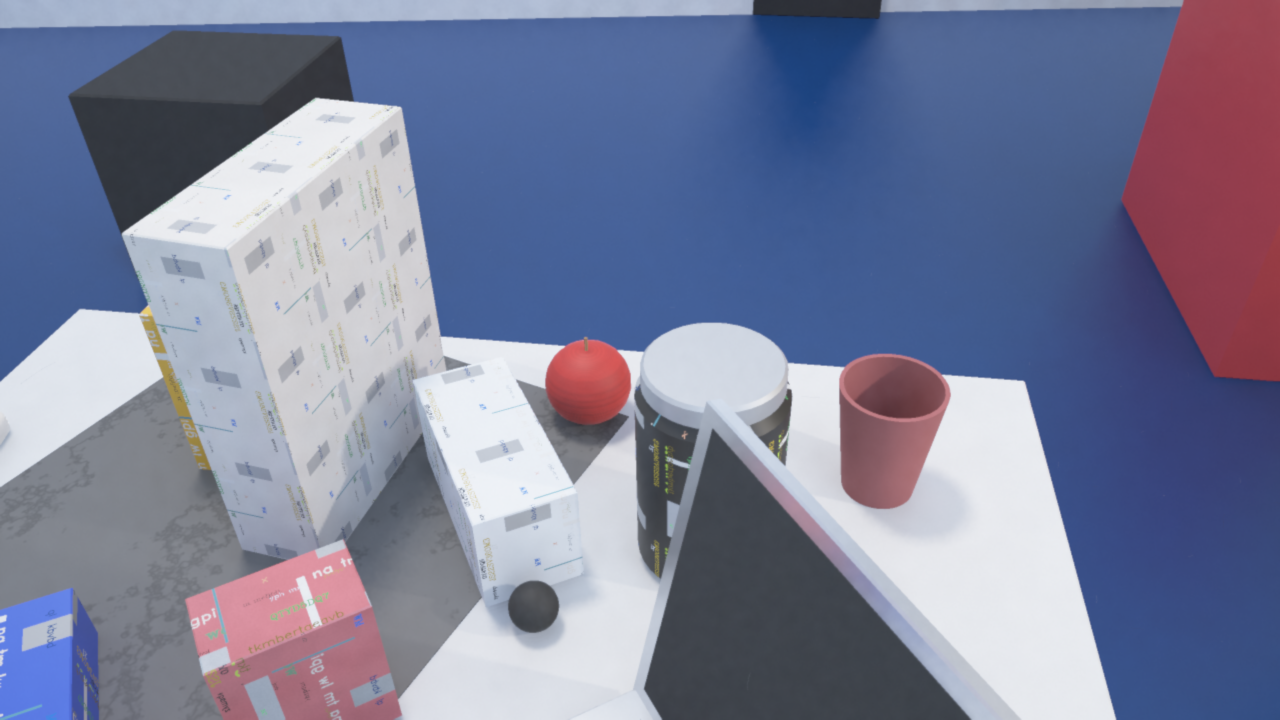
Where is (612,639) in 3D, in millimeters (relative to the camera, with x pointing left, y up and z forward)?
(16, -158, 548)

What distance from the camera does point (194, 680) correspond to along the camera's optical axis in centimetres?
53.0

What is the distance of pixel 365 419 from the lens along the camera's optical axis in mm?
609

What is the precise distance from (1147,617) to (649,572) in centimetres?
98.9

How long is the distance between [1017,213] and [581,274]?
3.273ft

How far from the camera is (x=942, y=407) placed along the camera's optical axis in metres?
0.578

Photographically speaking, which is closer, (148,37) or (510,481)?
(510,481)

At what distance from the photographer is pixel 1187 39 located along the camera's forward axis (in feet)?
6.279

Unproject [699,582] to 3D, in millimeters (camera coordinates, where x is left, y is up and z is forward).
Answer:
(-27, -100, 437)

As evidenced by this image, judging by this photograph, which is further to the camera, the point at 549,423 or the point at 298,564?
the point at 549,423

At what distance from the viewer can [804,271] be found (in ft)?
6.544

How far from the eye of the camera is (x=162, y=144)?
1.794 meters

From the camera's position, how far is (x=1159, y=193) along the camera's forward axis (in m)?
1.995

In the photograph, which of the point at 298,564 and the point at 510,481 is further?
the point at 510,481

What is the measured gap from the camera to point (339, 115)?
0.582 metres

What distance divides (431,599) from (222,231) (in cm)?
24.1

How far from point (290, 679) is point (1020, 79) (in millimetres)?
2858
